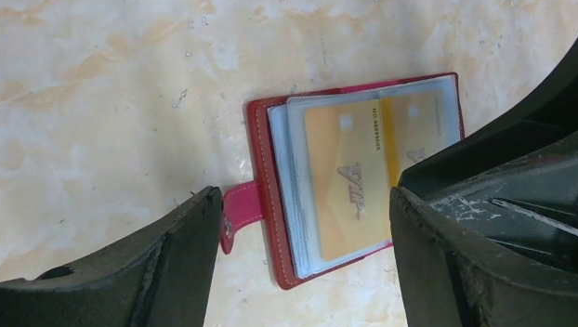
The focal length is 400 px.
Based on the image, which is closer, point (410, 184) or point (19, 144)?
point (19, 144)

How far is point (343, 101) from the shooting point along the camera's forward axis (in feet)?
0.750

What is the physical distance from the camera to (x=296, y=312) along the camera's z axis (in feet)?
0.758

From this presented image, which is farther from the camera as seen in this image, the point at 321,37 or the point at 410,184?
the point at 321,37

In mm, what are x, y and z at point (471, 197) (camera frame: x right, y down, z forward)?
(77, 14, 167)

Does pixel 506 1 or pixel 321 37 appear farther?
pixel 506 1

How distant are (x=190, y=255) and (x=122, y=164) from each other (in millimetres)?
92

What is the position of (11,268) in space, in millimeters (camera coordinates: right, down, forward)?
(-113, 42, 169)

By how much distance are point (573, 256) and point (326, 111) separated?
0.136 metres

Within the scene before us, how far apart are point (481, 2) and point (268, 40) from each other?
0.600 ft

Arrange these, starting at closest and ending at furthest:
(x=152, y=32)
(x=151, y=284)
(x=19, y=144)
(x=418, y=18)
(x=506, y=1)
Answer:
(x=151, y=284), (x=19, y=144), (x=152, y=32), (x=418, y=18), (x=506, y=1)

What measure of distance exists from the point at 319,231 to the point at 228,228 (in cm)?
5.2

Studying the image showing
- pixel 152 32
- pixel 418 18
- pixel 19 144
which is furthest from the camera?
pixel 418 18

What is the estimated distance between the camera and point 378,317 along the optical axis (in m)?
0.259

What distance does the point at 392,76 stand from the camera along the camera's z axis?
0.254m

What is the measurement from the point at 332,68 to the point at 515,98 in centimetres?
17.6

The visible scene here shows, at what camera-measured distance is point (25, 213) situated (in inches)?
6.67

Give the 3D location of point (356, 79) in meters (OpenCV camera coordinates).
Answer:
(0.041, -0.051, 0.241)

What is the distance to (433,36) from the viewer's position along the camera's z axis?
0.883ft

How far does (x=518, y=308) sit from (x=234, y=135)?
0.165 m

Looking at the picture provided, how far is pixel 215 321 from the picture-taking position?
20.9 centimetres

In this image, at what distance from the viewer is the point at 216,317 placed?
0.687 feet

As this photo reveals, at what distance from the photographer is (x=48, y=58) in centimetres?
17.0
